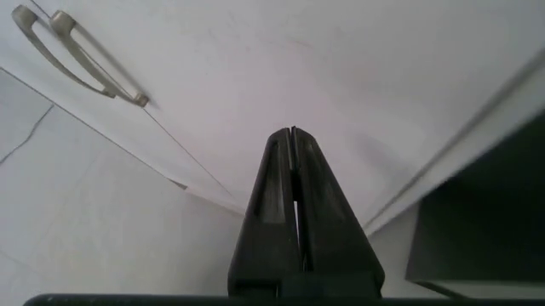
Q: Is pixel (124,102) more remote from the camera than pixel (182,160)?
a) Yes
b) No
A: b
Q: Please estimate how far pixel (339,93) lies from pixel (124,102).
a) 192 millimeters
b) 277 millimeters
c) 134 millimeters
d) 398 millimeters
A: b
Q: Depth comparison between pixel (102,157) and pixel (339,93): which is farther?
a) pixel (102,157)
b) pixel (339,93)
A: a
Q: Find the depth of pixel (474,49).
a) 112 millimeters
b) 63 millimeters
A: a
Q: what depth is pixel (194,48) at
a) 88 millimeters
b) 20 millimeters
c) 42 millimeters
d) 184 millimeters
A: d
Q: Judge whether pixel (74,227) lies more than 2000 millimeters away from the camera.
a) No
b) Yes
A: a
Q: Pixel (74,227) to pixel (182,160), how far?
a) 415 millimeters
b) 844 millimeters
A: b
